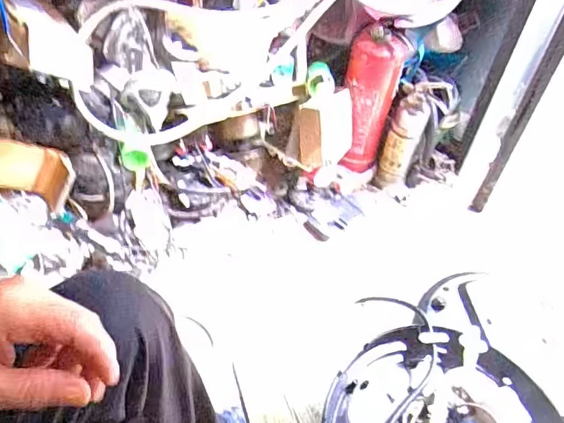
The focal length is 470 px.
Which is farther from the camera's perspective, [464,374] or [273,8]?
[273,8]

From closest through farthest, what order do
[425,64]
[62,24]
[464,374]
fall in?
[464,374] < [62,24] < [425,64]

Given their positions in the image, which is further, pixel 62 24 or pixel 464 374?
pixel 62 24

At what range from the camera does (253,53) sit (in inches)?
48.74

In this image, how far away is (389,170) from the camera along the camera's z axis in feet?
4.70

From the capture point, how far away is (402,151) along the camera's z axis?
1.39 m

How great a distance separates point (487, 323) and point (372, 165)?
0.96 metres

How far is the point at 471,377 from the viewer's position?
430mm

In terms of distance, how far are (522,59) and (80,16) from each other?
49.12 inches

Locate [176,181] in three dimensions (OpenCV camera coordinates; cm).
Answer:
(-27.8, -8.0, 123.9)

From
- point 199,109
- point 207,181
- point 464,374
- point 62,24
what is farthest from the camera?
point 207,181

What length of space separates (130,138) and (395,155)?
755mm

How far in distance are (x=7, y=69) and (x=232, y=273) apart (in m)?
0.67

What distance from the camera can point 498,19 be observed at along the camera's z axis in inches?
53.71

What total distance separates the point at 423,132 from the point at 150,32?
79.6 cm

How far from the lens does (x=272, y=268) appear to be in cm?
126.2

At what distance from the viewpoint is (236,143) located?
1274mm

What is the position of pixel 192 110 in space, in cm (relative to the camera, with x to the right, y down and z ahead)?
(-21.5, -24.2, 113.5)

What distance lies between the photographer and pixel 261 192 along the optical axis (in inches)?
51.68

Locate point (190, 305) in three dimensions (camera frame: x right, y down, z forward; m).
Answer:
(-0.223, 0.228, 1.152)

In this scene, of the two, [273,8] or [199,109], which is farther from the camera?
[273,8]

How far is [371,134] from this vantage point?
1.38m

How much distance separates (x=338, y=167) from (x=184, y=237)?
1.592ft
